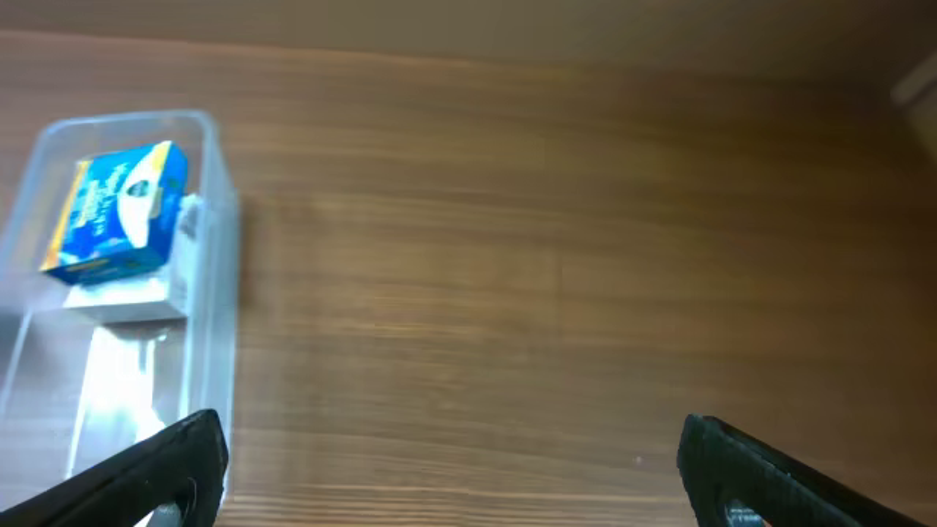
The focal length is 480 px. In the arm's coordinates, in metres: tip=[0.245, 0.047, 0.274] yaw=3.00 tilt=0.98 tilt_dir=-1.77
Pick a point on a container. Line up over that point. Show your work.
Container: at (103, 382)
Where the gripper would land: (430, 518)
Gap right in the picture ≈ -0.261 m
Gap up in the picture ≈ 0.090 m
Picture right, in the arm's axes = (cos(yaw), sin(yaw)) = (cos(3.00), sin(3.00)) = (-0.990, 0.141)
Picture up, in the arm's axes = (-sin(yaw), cos(yaw)) = (-0.141, -0.990)
Move = gap right · picture right + gap up · picture up = -0.261 · (-0.990, 0.141) + 0.090 · (-0.141, -0.990) = (0.246, -0.126) m
Goal = tip + move = (0.245, 0.047) + (0.246, -0.126) = (0.491, -0.079) m
Distance to move = √(0.246² + (-0.126)²) = 0.276 m
Lined up to begin with (within 0.02 m)? 0.276 ≥ 0.02, so no
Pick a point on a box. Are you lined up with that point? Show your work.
Box: at (112, 236)
Where the gripper would land: (430, 518)
Gap right in the picture ≈ -0.243 m
Gap up in the picture ≈ 0.174 m
Picture right, in the arm's axes = (cos(yaw), sin(yaw)) = (cos(3.00), sin(3.00)) = (-0.990, 0.141)
Picture up, in the arm's axes = (-sin(yaw), cos(yaw)) = (-0.141, -0.990)
Move = gap right · picture right + gap up · picture up = -0.243 · (-0.990, 0.141) + 0.174 · (-0.141, -0.990) = (0.216, -0.207) m
Goal = tip + move = (0.245, 0.047) + (0.216, -0.207) = (0.461, -0.160) m
Distance to move = √(0.216² + (-0.207)²) = 0.299 m
Lined up (within 0.02 m)? 0.299 ≥ 0.02, so no
